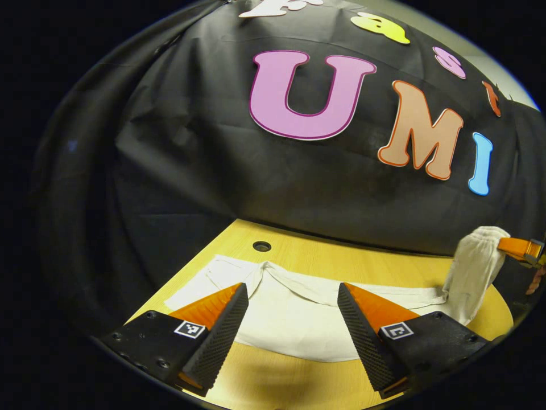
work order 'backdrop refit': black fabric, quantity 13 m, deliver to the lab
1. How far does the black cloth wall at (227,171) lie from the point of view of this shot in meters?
~0.521 metres.
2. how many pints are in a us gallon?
there are 8 pints in a us gallon.
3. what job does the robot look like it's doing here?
it looks like grippers are handling or folding a piece of white fabric on a table.
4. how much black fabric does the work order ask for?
the work order asks for 13 m of black fabric.
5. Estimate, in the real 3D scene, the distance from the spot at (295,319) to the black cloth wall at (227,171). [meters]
~0.463 metres.
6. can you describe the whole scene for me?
a gripper with black and orange fingers reaches over a light wooden table with a pale cloth on it, while another orange gripper holds part of the cloth at the right. behind the table hangs a black cloth backdrop with big colourful letters on it. the view is round and curved, like it's through a fisheye lens.
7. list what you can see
wooden table, white cloth, gripper fingers, black backdrop, colourful letters, square markers
